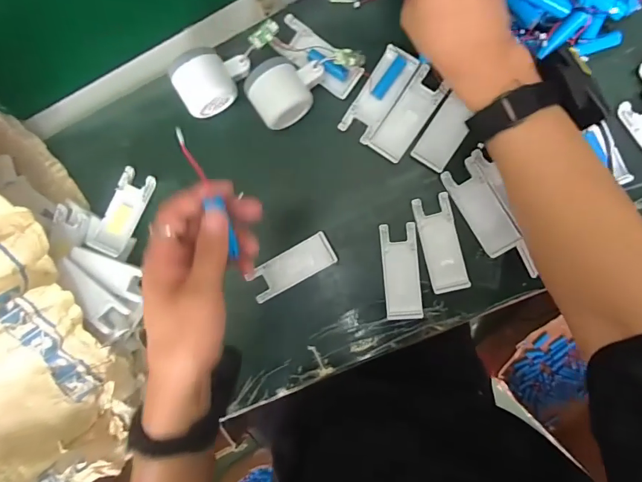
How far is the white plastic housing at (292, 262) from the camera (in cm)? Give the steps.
Edges: (255, 297), (335, 253)
Real size ≈ 10.6 cm
Size in pixels = √((335 - 255)² + (297 - 253)²) = 91 px
Focal length ≈ 390 px
Depth = focal length × real size / size in pixels = 390 × 10.6 / 91 = 45.4 cm
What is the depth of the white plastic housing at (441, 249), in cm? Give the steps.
Edges: (419, 198), (444, 293)
Real size ≈ 10.6 cm
Size in pixels = √((444 - 419)² + (293 - 198)²) = 98 px
Depth = focal length × real size / size in pixels = 390 × 10.6 / 98 = 42.2 cm
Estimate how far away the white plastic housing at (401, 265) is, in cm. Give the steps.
Edges: (407, 222), (415, 319)
Real size ≈ 10.6 cm
Size in pixels = √((415 - 407)² + (319 - 222)²) = 97 px
Depth = focal length × real size / size in pixels = 390 × 10.6 / 97 = 42.6 cm
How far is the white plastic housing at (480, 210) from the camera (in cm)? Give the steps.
Edges: (466, 158), (516, 245)
Real size ≈ 10.6 cm
Size in pixels = √((516 - 466)² + (245 - 158)²) = 100 px
Depth = focal length × real size / size in pixels = 390 × 10.6 / 100 = 41.3 cm
